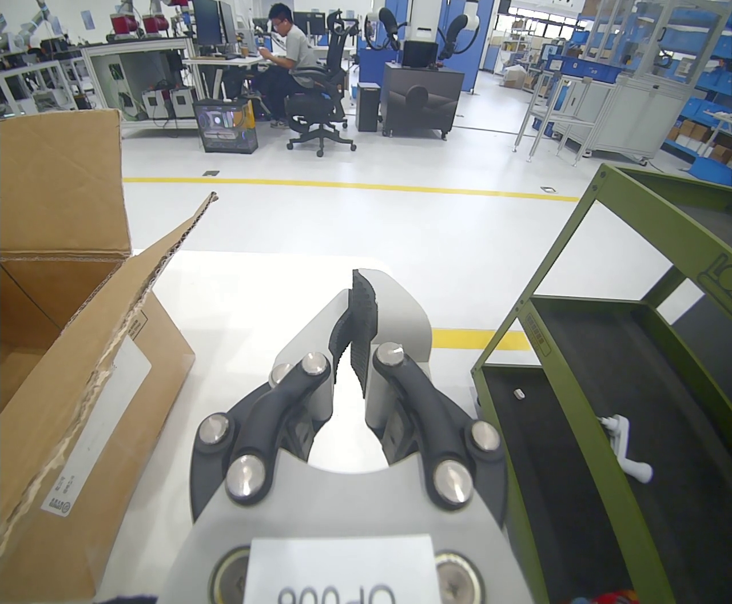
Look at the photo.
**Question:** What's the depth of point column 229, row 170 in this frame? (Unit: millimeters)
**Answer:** 2279 millimeters

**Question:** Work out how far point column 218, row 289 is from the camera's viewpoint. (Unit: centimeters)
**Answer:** 43.9 centimeters

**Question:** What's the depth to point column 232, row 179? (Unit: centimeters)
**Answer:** 215.6 centimeters

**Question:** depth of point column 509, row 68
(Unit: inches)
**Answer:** 194.3 inches

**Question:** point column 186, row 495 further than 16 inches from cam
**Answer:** No

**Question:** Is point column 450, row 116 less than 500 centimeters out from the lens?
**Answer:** Yes

